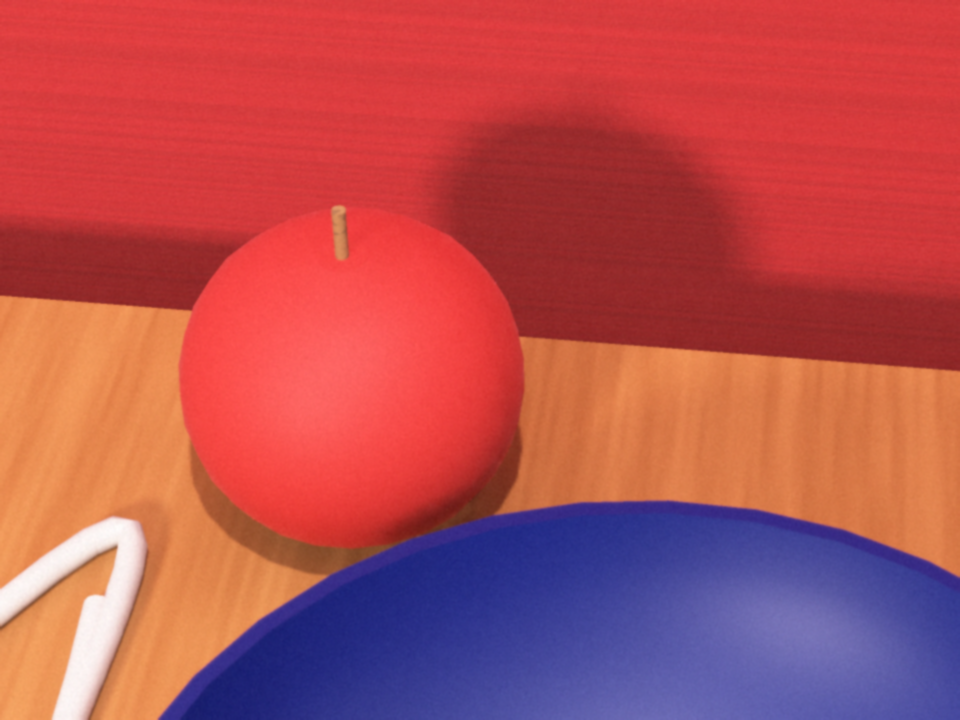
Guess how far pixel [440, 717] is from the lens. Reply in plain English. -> Maybe 0.386 meters.
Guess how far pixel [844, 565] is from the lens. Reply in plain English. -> Maybe 0.382 meters.
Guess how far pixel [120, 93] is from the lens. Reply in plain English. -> Maybe 0.523 meters.
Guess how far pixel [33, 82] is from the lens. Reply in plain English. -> Maybe 0.524 meters.
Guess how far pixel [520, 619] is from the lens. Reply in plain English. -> Maybe 0.390 meters.
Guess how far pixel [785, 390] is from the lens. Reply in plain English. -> Maybe 0.465 meters.
